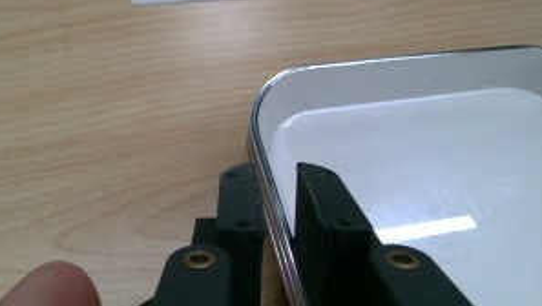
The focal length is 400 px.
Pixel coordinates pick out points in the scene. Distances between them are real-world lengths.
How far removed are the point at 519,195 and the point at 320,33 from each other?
0.12 metres

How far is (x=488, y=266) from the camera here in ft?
0.43

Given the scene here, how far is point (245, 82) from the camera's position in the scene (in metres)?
0.19

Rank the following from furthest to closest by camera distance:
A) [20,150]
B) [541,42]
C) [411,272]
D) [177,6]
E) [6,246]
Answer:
[541,42], [177,6], [20,150], [6,246], [411,272]

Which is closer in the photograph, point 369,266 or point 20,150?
point 369,266

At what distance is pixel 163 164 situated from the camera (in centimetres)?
15.2

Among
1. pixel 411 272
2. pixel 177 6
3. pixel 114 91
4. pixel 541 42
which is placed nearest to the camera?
pixel 411 272

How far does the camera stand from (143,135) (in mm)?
159

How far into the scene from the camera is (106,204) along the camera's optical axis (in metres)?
0.14

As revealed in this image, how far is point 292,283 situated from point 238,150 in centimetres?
7.9

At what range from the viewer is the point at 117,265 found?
4.99 inches

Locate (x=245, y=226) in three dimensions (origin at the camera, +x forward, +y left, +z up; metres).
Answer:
(0.076, 0.005, -0.014)

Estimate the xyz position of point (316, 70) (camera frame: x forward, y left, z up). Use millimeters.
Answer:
(149, -16, 30)

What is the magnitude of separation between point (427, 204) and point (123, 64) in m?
0.14

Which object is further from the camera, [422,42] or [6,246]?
[422,42]

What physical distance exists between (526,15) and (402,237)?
197 mm

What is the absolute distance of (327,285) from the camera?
0.07 meters

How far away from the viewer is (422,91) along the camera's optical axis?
0.593 feet

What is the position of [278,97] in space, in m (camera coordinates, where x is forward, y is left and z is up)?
(0.149, -0.002, 0.020)

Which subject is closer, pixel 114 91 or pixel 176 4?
pixel 114 91

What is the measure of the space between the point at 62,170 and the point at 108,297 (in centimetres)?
5.4

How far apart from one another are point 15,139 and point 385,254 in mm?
146

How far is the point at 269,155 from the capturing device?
147mm
